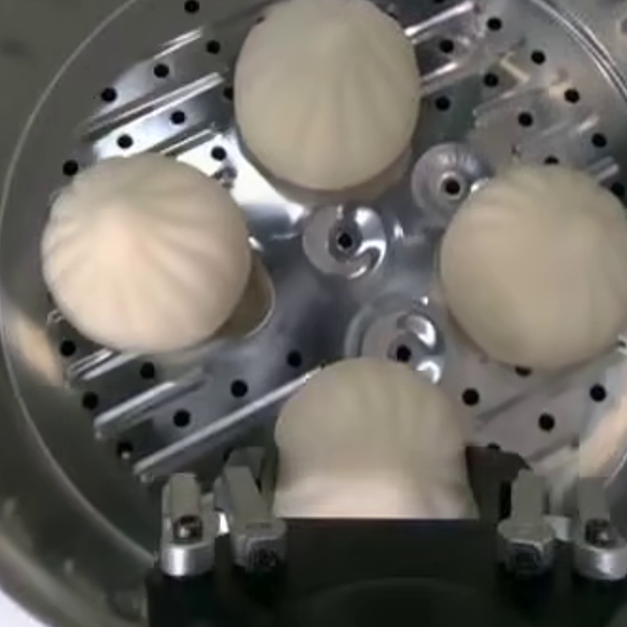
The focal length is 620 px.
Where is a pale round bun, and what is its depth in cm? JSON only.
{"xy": [143, 242], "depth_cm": 21.0}
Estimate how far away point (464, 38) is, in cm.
27.2
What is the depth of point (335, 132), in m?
0.234
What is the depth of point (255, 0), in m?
0.277
